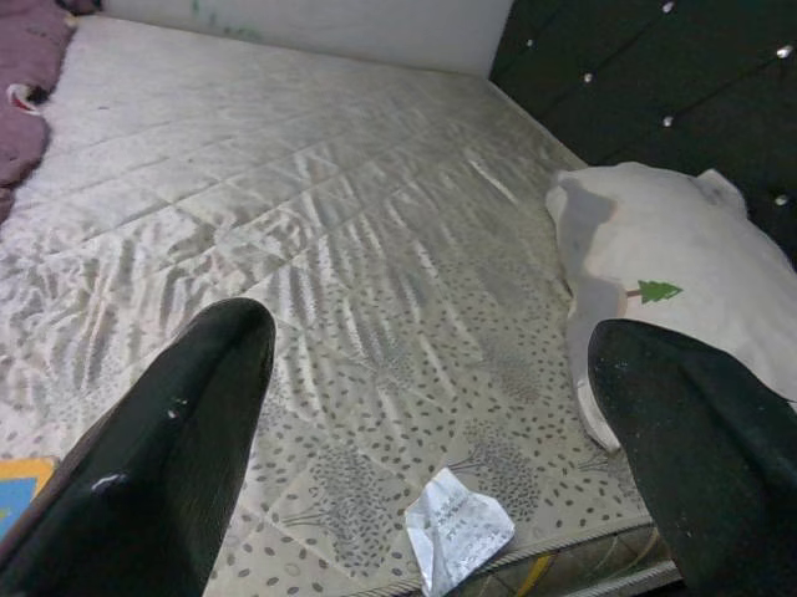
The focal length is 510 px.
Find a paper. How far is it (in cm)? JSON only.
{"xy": [457, 527], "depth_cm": 41.2}
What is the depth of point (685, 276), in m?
0.59
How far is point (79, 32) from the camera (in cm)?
102.0
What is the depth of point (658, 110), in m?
1.02
